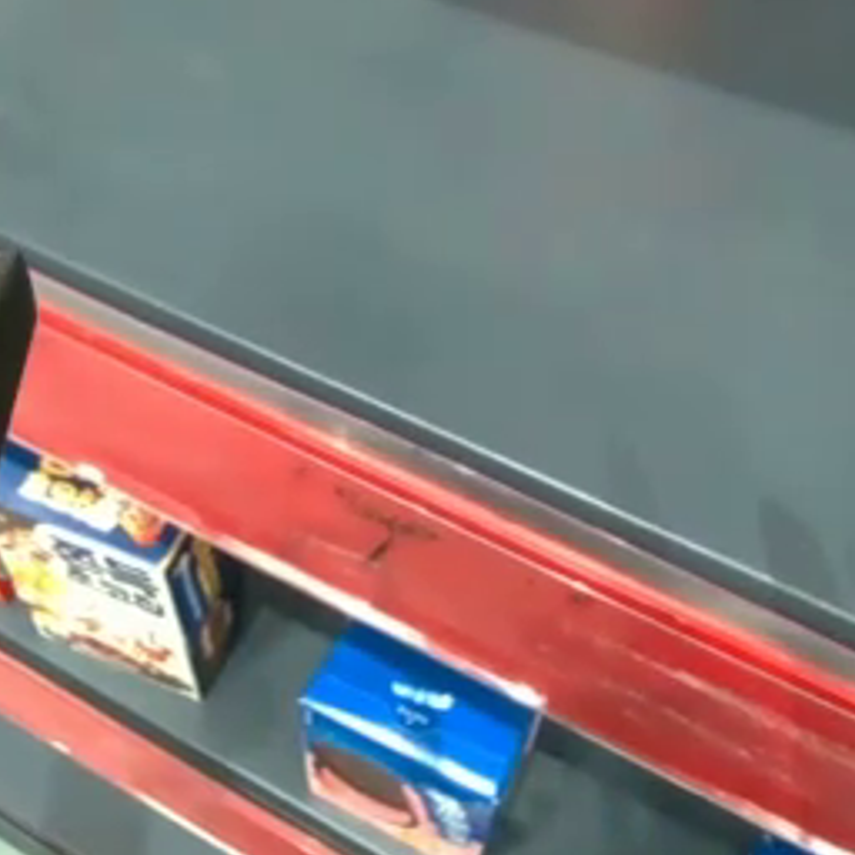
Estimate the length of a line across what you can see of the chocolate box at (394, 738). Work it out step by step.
Physical span: about 10.0 cm
Edges: (304, 692), (506, 796)
Apparent span = sqrt((506 - 304)^2 + (796 - 692)^2) = 227 px
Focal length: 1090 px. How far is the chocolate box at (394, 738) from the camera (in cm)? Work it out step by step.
Distance = focal length * physical span / apparent span = 1090 * 10.0 / 227 = 48.0 cm
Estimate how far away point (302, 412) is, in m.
0.271
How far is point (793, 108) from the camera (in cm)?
33.6
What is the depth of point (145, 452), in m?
0.307
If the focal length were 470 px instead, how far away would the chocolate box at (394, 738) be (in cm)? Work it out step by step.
Distance = focal length * physical span / apparent span = 470 * 10.0 / 227 = 20.7 cm
